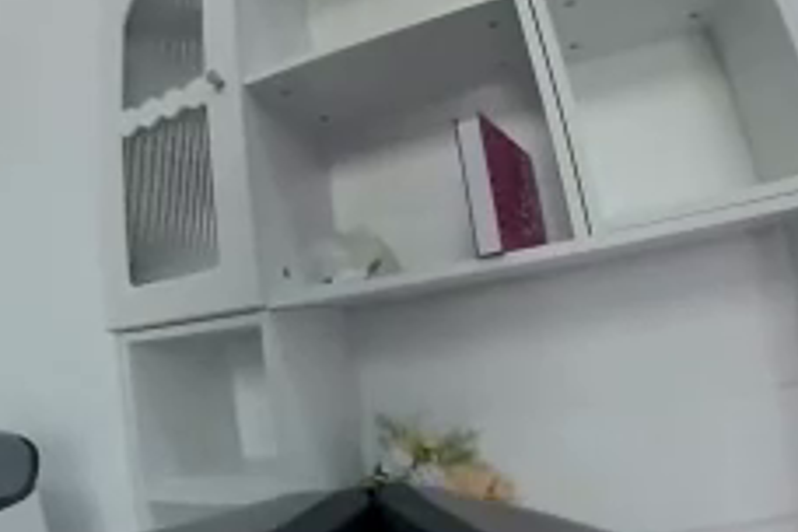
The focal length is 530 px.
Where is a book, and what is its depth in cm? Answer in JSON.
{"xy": [502, 176], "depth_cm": 62.2}
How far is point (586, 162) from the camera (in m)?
0.55
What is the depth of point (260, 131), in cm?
75.4
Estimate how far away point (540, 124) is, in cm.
81.3
